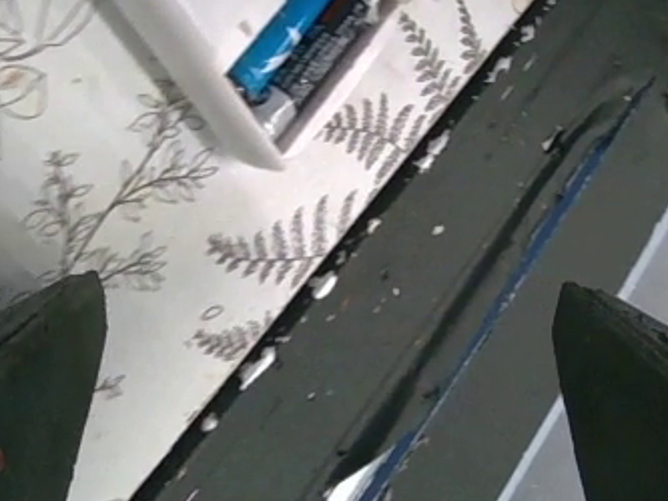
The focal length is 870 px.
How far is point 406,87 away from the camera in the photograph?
21.3 cm

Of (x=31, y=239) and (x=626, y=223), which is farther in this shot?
(x=626, y=223)

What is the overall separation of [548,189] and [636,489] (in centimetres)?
16.9

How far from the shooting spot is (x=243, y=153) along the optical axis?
167 mm

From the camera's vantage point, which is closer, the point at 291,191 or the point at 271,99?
the point at 271,99

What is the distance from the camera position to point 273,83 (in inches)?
6.45

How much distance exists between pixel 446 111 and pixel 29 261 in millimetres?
121

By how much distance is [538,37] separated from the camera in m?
0.25

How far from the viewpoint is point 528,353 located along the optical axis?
0.28 m

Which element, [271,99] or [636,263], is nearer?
[271,99]

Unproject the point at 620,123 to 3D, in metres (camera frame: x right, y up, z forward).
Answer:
(0.099, 0.044, 0.295)

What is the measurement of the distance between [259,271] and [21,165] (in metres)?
0.06

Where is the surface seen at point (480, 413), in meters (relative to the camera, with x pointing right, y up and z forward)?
(0.045, -0.049, 0.266)

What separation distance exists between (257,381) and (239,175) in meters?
0.05

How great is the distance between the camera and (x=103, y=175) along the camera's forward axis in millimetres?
156

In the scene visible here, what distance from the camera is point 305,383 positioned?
0.21 m

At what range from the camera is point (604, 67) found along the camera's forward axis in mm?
284

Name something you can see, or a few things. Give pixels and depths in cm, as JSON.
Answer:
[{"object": "batteries", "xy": [299, 23], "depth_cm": 16.3}]
